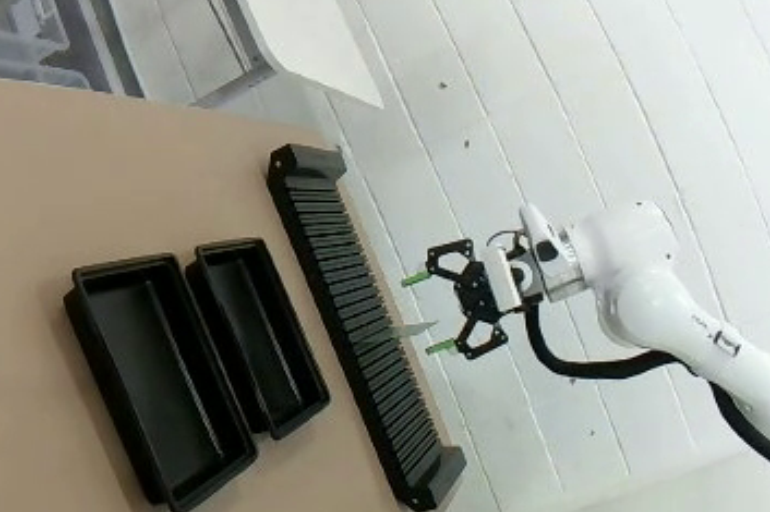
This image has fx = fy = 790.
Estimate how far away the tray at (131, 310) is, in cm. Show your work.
Actual span ≈ 18.9 cm
Edge pixels: (113, 265), (211, 493)
Span in the image = √((211 - 113)² + (493 - 265)²) = 248 px
Depth = focal length × actual span / span in the image = 790 × 18.9 / 248 = 60.2 cm
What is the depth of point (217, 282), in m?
0.748
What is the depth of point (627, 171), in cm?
193.4
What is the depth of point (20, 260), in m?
0.529
